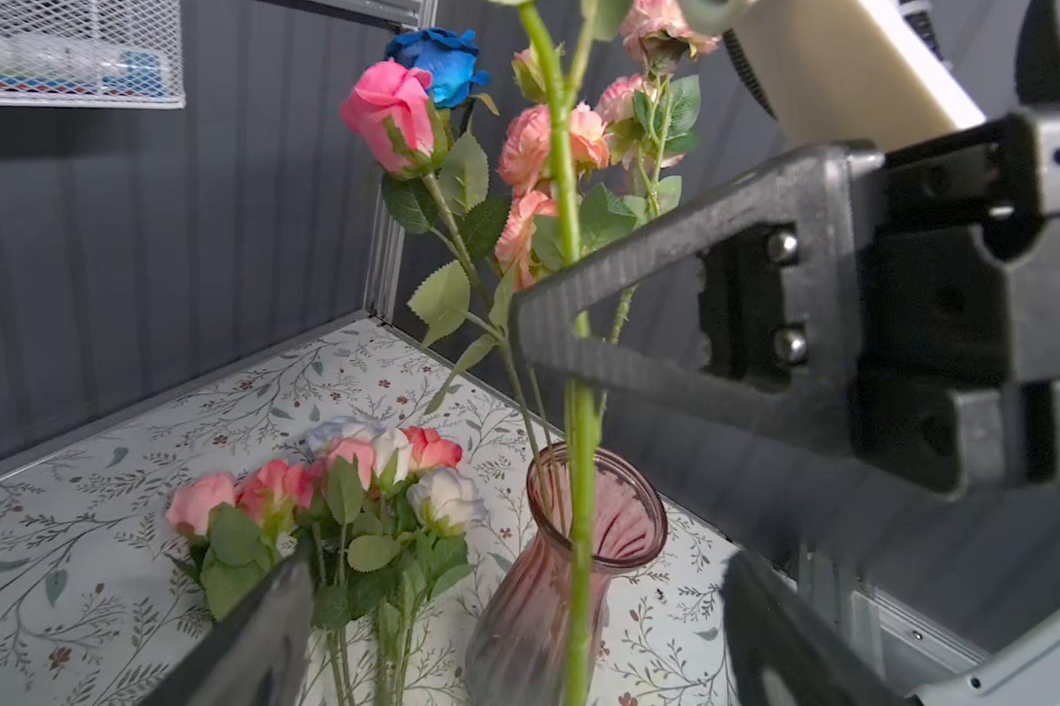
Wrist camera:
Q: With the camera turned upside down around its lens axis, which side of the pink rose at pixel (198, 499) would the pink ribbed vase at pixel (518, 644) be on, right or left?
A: left
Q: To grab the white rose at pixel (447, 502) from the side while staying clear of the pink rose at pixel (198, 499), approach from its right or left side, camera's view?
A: right
